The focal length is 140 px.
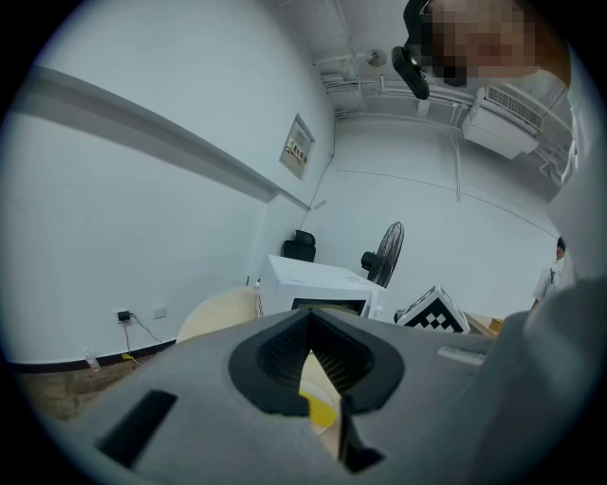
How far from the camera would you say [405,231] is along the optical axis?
145.6 centimetres

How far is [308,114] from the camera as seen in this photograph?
48.93 inches

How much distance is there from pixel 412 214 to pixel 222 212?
1909 millimetres

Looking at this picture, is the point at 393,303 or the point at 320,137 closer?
the point at 393,303

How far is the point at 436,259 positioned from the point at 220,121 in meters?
2.255

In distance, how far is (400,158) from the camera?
1510mm

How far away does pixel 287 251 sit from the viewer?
4.989 feet

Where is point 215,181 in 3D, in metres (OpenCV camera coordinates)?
(-0.621, -0.405, 0.846)

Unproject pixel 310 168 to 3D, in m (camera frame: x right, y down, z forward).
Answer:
(0.047, -0.855, 1.584)

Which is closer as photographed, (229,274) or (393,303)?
(229,274)

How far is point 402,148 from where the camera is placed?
1495mm

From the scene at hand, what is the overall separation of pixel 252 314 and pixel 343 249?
1367mm

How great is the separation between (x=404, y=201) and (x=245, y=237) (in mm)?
1780

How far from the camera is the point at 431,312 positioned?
118 millimetres

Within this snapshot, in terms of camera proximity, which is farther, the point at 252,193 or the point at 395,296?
the point at 395,296

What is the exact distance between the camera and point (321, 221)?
1855 mm

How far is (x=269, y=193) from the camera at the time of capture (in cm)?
133.8
